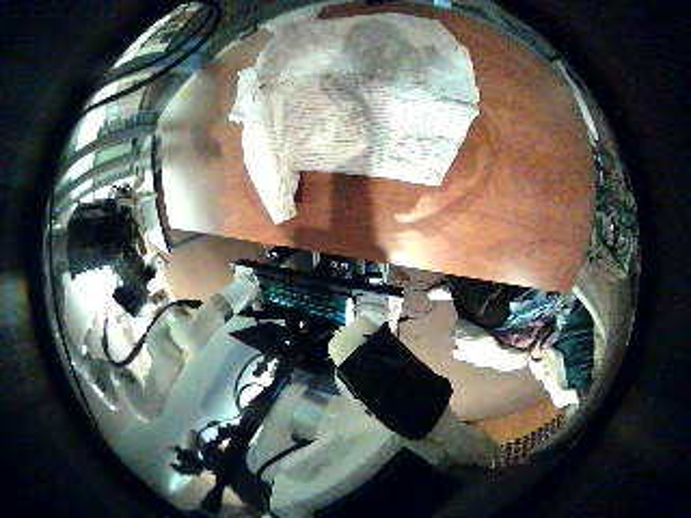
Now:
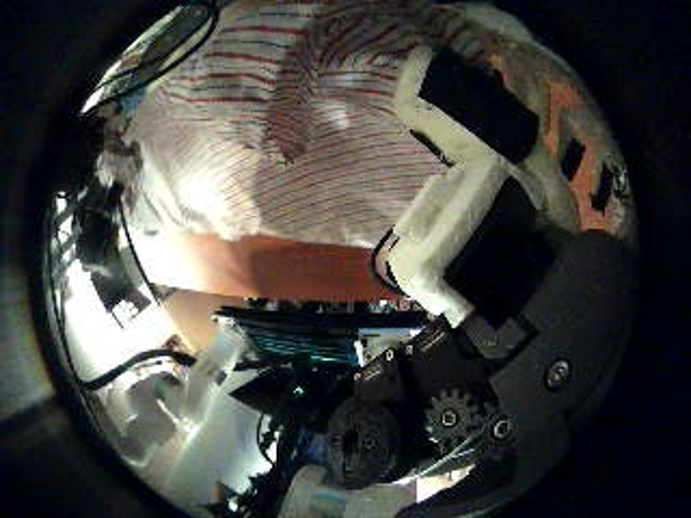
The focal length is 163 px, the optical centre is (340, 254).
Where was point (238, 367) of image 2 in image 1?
[243, 313]
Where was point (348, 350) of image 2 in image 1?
[340, 306]
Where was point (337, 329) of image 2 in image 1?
[337, 286]
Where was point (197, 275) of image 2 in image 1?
[241, 224]
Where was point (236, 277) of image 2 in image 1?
[280, 230]
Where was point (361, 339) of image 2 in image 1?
[353, 297]
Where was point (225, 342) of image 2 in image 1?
[238, 287]
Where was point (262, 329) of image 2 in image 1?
[274, 279]
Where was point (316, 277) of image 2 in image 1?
[339, 238]
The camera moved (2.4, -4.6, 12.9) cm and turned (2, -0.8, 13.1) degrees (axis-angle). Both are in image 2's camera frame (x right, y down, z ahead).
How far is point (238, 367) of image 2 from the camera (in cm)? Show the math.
Same point in image 1: (243, 313)
Lens distortion: too large to triangulate
Depth ≈ 39.4 cm
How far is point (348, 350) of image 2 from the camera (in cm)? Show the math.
Same point in image 1: (340, 306)
Lens distortion: too large to triangulate
Depth ≈ 32.3 cm
